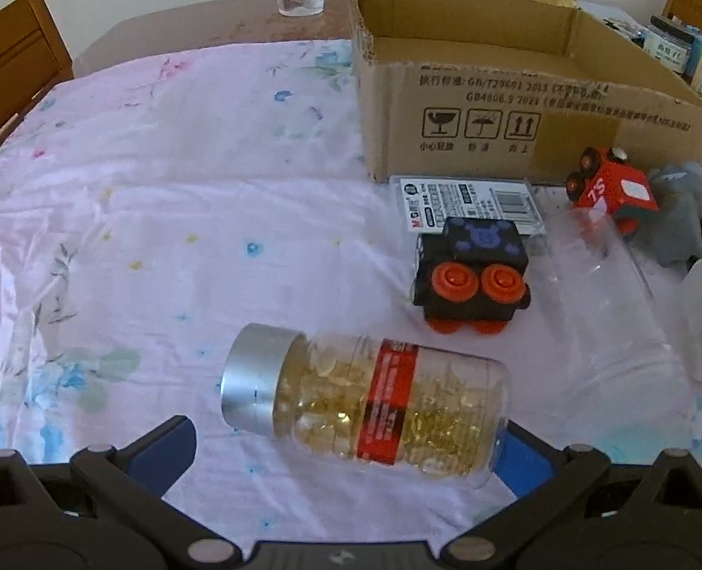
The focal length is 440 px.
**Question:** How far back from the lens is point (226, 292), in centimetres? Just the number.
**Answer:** 20.7

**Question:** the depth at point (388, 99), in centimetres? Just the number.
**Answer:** 21.1

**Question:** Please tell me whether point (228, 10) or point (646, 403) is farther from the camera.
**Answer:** point (228, 10)

